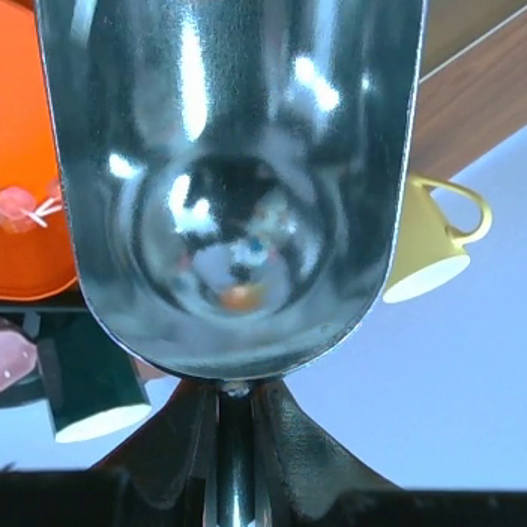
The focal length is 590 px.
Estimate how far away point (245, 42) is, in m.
0.093
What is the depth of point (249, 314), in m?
0.110
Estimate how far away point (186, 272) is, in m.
0.106
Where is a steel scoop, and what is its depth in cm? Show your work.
Position in the image: (230, 140)
Edges: (59, 148), (407, 148)
Apparent span = 407 − 59 = 348 px
Physical span ≈ 5.8 cm
Distance = focal length × physical span ÷ apparent span = 590 × 5.8 ÷ 348 = 9.8 cm
